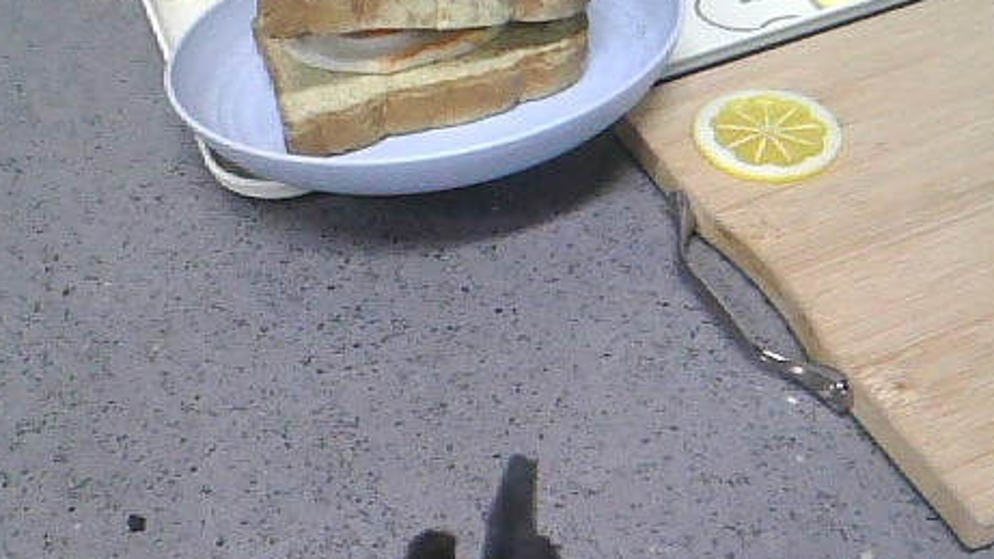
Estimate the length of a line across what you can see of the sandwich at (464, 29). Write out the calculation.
Actual span ≈ 14.7 cm
Edge pixels: (256, 47), (585, 19)
Span in the image = √((585 - 256)² + (47 - 19)²) = 330 px
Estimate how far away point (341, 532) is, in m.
0.344
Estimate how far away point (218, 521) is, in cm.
35.0
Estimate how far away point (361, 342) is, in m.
0.400
